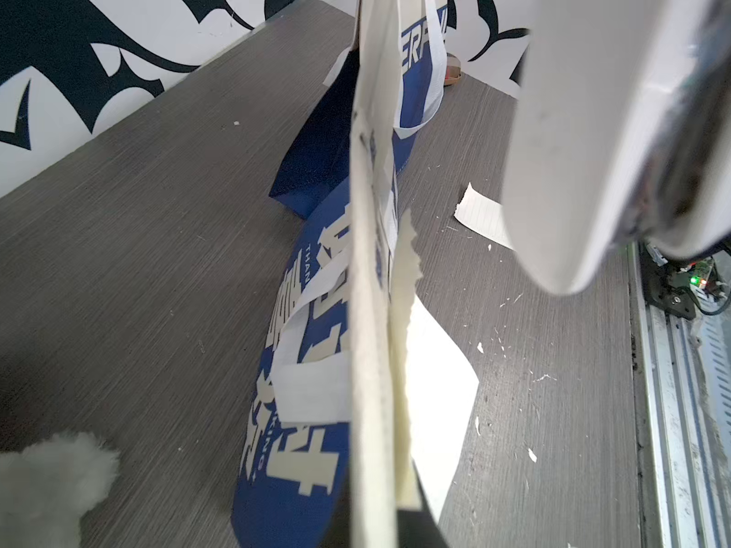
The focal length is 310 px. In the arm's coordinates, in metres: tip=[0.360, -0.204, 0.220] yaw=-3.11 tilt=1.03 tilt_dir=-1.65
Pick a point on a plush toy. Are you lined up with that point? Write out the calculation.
Plush toy: pixel (20, 512)
Where the gripper would land if it went straight down: (374, 436)
Offset right in the image ≈ -0.179 m
Offset up in the image ≈ -0.027 m
Image right, in the arm's axes = (cos(yaw), sin(yaw)) = (cos(-3.11), sin(-3.11)) = (-1.000, -0.032)
Image up, in the arm's axes = (-sin(yaw), cos(yaw)) = (0.032, -1.000)
Move = offset right × image right + offset up × image up = -0.179 × (-1.000, -0.032) + (-0.027) × (0.032, -1.000) = (0.178, 0.033) m
Goal = tip + move = (0.360, -0.204) + (0.178, 0.033) = (0.538, -0.171) m
Length of the move = √(0.178² + 0.033²) = 0.181 m
Lined up (within 0.02 m)? 0.181 ≥ 0.02, so no
